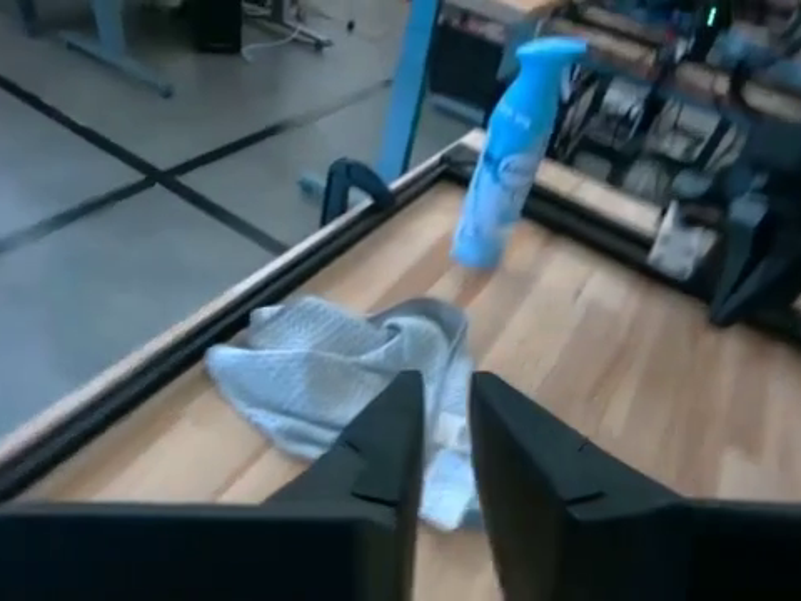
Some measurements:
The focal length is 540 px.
### what's the x/y/z offset of the pale blue spray bottle from the fingertips in cm? camera axes: x forward, y left, z up
(38.0, -10.0, 19.1)

